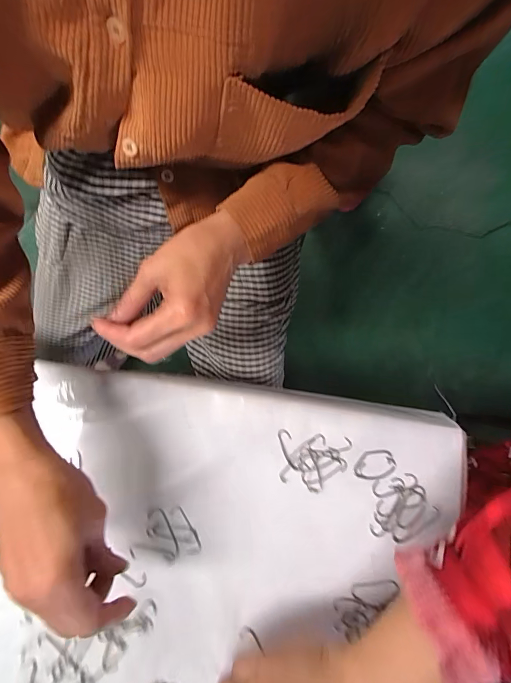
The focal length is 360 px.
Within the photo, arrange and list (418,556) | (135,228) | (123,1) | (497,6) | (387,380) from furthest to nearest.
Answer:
(387,380), (135,228), (418,556), (497,6), (123,1)

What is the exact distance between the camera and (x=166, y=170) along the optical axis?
1.051ft

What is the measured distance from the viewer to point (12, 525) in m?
0.22

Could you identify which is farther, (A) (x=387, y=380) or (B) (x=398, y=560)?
(A) (x=387, y=380)

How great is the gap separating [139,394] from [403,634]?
27.1cm

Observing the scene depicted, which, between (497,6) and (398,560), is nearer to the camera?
(497,6)

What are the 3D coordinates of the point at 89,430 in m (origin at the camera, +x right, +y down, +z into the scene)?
(-0.159, 0.084, 0.340)

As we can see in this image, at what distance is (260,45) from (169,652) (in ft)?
1.50

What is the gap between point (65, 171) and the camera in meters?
0.33

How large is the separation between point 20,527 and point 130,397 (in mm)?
141

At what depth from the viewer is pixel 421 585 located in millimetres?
245

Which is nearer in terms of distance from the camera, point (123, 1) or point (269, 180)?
point (123, 1)

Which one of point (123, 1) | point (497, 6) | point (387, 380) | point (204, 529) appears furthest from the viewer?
point (387, 380)

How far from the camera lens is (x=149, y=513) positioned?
33.3 cm

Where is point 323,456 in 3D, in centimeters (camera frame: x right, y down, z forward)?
(6.4, 10.8, 35.0)

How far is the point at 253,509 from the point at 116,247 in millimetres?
336

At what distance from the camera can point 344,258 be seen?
1.24 metres

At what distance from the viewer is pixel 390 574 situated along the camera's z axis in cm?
34.1

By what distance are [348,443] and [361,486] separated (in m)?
0.04

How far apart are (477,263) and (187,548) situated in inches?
62.67

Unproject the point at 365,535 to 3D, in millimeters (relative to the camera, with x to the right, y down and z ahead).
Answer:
(100, 176, 342)

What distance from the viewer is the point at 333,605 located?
0.34m

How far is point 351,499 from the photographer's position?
345mm
